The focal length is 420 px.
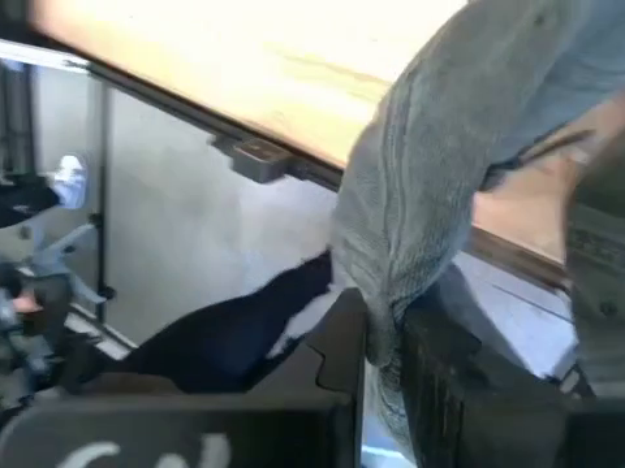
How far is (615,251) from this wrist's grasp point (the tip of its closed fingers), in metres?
0.135

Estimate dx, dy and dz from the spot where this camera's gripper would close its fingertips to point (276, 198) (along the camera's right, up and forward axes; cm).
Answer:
(-14.8, 15.1, 147.6)

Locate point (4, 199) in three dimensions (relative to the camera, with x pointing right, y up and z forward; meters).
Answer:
(-0.496, 0.056, 0.719)

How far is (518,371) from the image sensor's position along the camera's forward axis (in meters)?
0.059

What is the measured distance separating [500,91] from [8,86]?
2.535 ft

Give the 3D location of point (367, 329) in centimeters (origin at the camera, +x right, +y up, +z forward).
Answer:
(1.2, -2.1, 9.1)

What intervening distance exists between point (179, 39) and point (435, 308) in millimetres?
511

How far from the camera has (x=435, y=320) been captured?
0.259ft

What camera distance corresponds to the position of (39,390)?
0.484 m

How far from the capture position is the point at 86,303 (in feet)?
8.418

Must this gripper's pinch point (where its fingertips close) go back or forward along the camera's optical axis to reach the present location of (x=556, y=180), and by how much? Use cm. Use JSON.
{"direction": "forward", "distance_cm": 23.8}

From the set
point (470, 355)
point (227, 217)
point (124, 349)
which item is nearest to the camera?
point (470, 355)

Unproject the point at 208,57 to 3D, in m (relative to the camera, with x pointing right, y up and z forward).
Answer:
(-0.116, 0.199, 0.487)

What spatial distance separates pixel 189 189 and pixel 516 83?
71.13 inches

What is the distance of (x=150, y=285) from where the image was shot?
2188mm

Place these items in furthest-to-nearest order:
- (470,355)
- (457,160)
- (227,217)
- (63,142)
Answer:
1. (63,142)
2. (227,217)
3. (457,160)
4. (470,355)

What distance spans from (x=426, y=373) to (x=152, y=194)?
2005mm

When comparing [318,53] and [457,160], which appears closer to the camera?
[457,160]

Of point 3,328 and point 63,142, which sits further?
point 63,142

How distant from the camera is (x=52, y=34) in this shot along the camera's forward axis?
1.990ft

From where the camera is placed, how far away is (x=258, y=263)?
1.753 metres

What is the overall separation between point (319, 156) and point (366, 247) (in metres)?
0.372

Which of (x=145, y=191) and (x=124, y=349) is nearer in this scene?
(x=145, y=191)

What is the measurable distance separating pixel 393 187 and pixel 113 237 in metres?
2.329

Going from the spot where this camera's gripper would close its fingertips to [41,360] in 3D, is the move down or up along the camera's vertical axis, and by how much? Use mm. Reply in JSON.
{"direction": "down", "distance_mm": 122}

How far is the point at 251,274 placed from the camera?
1797 mm

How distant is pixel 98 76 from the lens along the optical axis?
1.917 ft
